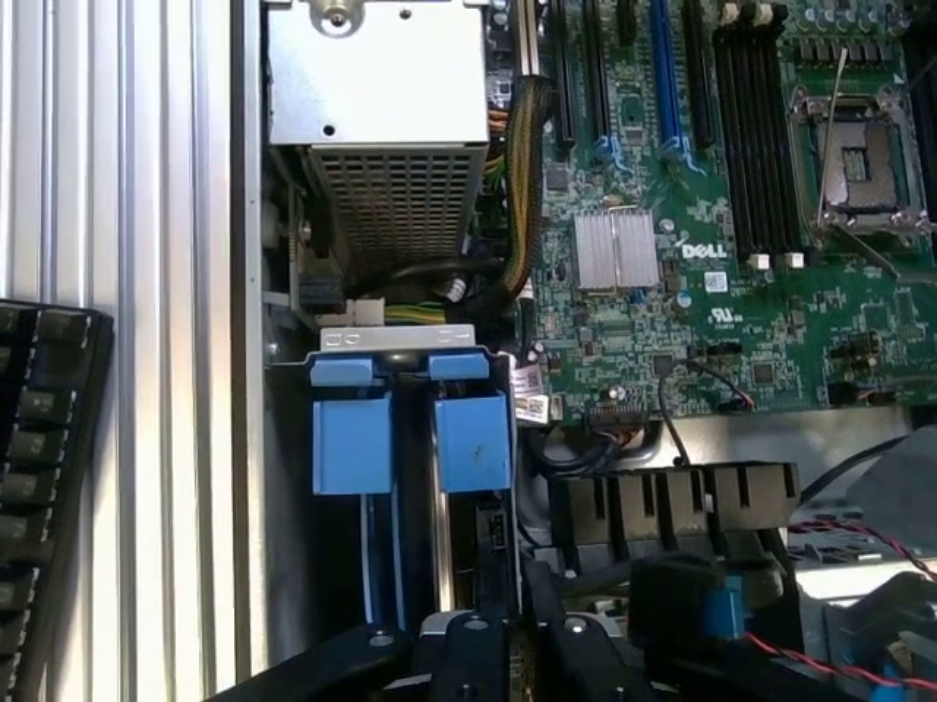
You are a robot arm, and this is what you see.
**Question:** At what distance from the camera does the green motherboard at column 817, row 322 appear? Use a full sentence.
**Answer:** The camera is separated from the green motherboard at column 817, row 322 by 0.322 meters.

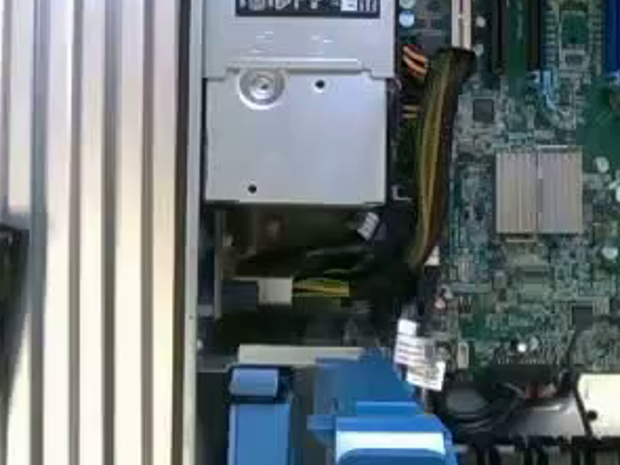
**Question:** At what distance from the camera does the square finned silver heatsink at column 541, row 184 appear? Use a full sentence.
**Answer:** The camera is separated from the square finned silver heatsink at column 541, row 184 by 0.418 meters.

